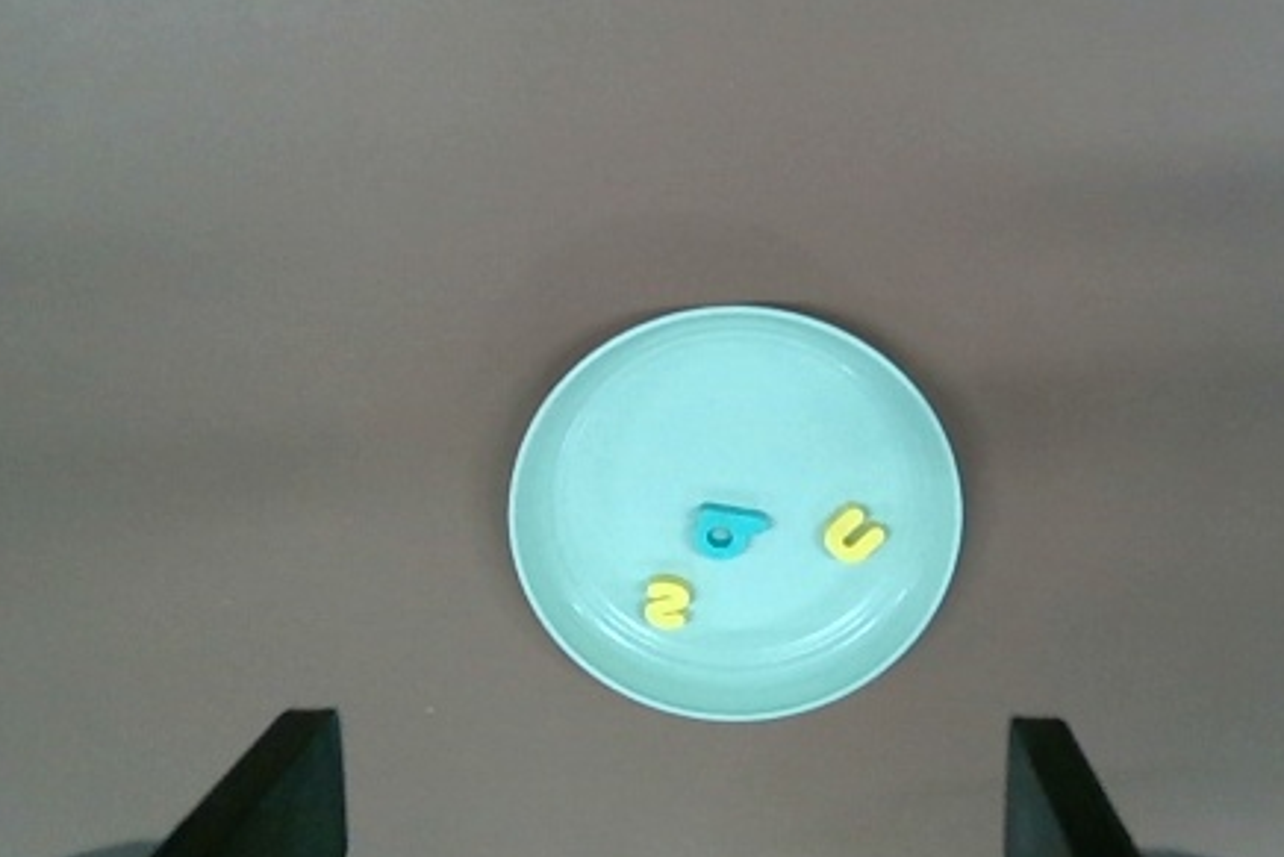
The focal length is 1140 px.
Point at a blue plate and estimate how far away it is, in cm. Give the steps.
Position in the image: (737, 493)
Edges: (510, 513), (961, 513)
Size in pixels = 961 - 510 = 451 px
Actual size ≈ 19.7 cm
Distance = focal length · actual size / size in pixels = 1140 · 19.7 / 451 = 49.8 cm
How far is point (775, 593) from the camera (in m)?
0.529
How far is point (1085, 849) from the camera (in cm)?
11.6
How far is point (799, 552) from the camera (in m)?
0.523
